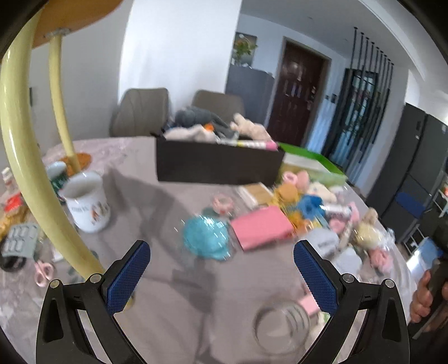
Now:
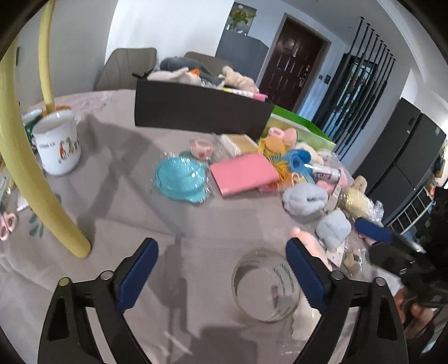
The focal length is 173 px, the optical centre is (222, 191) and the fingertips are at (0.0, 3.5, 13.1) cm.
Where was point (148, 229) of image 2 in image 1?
[180, 285]
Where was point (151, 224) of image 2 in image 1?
[182, 280]
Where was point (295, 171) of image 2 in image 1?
[308, 217]
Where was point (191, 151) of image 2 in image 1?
[212, 208]
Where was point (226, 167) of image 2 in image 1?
[245, 222]
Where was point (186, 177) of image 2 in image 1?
[211, 237]
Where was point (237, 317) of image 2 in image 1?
[258, 353]
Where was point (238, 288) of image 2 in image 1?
[259, 331]
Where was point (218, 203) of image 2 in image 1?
[240, 257]
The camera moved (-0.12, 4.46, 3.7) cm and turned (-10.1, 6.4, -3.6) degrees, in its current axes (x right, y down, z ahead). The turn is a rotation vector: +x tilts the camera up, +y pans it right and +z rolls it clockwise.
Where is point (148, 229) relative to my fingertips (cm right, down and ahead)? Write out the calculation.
Same point in image 1: (180, 285)
Lens distortion: too large to triangulate
Estimated depth: about 19.2 cm
Right of the camera: about -8.9 cm
Down from the camera: about 4.5 cm
Offset = (right, down, depth) - fingertips = (-8.9, 4.5, 19.2) - (0.0, 3.5, 13.1) = (-8.9, 1.0, 6.1) cm
Is that point where the fingertips would close? no
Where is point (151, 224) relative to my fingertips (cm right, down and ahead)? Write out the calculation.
Same point in image 1: (182, 280)
Lens distortion: too large to triangulate
Estimated depth: about 19.8 cm
Right of the camera: about -8.8 cm
Down from the camera: about 4.0 cm
Offset = (right, down, depth) - fingertips = (-8.8, 4.0, 19.8) - (0.0, 3.5, 13.1) = (-8.8, 0.5, 6.7) cm
Is that point where the fingertips would close? no
